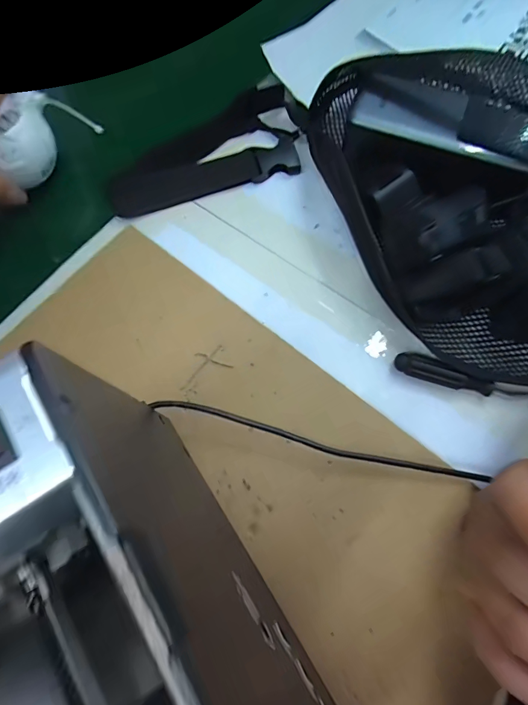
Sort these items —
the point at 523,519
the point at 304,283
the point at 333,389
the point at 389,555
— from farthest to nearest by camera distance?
the point at 304,283 → the point at 333,389 → the point at 389,555 → the point at 523,519

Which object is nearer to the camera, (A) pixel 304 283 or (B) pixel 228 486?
(B) pixel 228 486

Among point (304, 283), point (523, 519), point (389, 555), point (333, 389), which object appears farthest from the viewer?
point (304, 283)

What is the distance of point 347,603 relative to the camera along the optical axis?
206mm

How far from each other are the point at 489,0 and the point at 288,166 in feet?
0.93

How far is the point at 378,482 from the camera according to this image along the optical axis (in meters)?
0.22

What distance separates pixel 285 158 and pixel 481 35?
0.23m

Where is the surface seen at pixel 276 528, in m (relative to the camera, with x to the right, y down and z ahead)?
(0.007, 0.098, 0.220)

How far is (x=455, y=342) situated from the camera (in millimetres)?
246

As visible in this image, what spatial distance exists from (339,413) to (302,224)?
14.3 cm

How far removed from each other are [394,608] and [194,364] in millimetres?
176

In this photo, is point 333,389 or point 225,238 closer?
point 333,389

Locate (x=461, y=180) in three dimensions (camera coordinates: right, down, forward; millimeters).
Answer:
(129, -113, 245)

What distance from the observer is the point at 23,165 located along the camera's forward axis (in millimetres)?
290

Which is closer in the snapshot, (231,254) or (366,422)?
(366,422)

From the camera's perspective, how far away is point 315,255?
277 millimetres

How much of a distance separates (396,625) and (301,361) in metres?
0.15

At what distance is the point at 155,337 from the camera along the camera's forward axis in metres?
0.26

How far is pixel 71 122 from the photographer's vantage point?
0.66 meters

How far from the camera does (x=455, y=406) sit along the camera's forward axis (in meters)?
0.24

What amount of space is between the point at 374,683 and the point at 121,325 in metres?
0.24

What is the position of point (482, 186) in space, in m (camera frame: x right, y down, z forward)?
(0.142, -0.108, 0.242)

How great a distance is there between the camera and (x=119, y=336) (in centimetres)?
25.7
